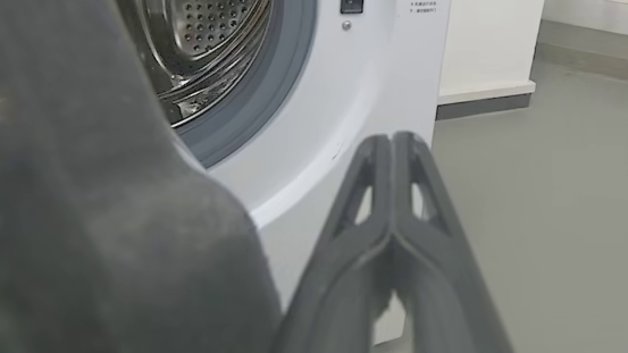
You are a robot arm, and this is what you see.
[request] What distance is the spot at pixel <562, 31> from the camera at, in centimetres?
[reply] 187.1cm
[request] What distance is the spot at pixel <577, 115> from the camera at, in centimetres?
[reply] 138.9cm
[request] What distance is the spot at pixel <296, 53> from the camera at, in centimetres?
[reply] 51.9cm
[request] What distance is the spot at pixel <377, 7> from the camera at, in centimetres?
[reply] 51.3cm
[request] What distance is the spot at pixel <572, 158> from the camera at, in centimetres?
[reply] 121.1cm
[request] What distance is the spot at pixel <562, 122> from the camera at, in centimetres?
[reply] 135.4cm
